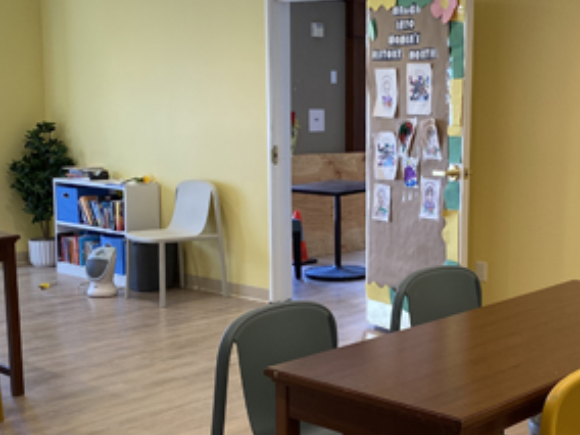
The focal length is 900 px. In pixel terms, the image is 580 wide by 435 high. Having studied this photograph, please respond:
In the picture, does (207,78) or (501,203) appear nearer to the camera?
(501,203)

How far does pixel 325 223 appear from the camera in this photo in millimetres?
8192

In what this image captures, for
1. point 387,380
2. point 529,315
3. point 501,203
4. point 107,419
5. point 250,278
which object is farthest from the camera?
point 250,278

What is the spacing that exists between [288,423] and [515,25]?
3.27 m

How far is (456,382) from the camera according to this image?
2058mm

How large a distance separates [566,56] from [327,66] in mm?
4013

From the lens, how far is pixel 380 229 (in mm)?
5398

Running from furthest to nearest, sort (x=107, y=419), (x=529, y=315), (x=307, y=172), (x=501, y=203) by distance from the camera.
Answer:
1. (x=307, y=172)
2. (x=501, y=203)
3. (x=107, y=419)
4. (x=529, y=315)

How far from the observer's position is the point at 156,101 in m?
7.04

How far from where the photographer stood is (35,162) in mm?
7762

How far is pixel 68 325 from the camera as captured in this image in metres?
5.79

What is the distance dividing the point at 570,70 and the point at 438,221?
1100 millimetres

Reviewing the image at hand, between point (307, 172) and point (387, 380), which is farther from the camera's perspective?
point (307, 172)

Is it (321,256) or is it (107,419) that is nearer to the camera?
(107,419)

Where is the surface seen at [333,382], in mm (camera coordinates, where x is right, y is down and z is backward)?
(101, 379, -2059)

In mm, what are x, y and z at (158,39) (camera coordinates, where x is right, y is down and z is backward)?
(-953, -1307, -6947)

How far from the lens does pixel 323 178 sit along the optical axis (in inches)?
319

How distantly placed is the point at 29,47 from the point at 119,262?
2.19 meters

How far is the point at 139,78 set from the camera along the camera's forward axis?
23.4ft

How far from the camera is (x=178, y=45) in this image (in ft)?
22.3

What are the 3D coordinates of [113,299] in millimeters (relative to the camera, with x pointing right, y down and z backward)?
(-1226, 580, -6572)

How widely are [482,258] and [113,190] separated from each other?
10.6 ft

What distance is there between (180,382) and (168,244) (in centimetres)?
248
